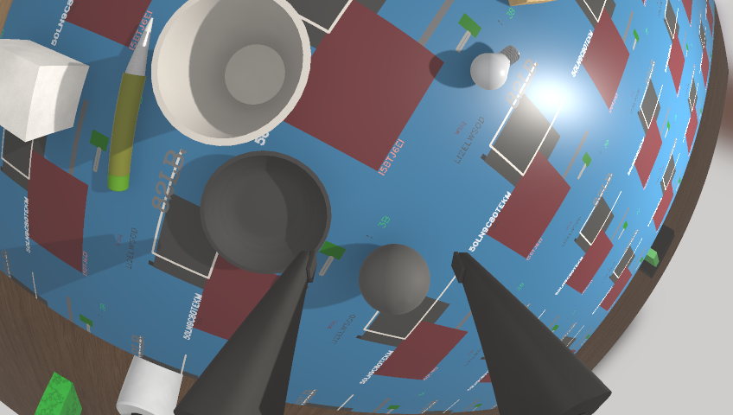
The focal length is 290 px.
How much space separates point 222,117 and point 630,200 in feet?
1.734

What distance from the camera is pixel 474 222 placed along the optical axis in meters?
0.255

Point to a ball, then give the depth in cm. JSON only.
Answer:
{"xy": [394, 279], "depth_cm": 19.4}

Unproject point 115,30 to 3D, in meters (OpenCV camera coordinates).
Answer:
(-0.178, -0.125, 0.124)

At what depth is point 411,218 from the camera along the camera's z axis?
237mm

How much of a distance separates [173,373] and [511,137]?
537mm

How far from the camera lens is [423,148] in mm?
215

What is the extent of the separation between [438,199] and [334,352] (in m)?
0.189

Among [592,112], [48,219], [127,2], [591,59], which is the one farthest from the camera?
[592,112]

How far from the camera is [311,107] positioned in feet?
0.608

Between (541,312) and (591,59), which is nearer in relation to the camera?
(591,59)

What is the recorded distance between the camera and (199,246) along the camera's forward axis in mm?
202

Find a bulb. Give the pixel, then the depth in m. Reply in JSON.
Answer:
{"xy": [493, 67], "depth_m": 0.174}

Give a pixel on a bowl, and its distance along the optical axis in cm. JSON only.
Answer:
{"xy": [264, 211], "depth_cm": 20.1}

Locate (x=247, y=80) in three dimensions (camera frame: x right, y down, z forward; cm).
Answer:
(-7.6, -8.1, 16.4)

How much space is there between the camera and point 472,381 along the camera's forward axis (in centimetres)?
38.4

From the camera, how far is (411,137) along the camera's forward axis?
8.27 inches

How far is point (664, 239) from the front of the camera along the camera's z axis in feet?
5.073

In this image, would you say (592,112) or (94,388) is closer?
(592,112)

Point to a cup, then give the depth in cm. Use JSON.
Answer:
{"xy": [230, 68], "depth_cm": 15.8}

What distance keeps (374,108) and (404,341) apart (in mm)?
244

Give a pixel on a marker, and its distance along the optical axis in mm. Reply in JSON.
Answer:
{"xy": [127, 115], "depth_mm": 139}
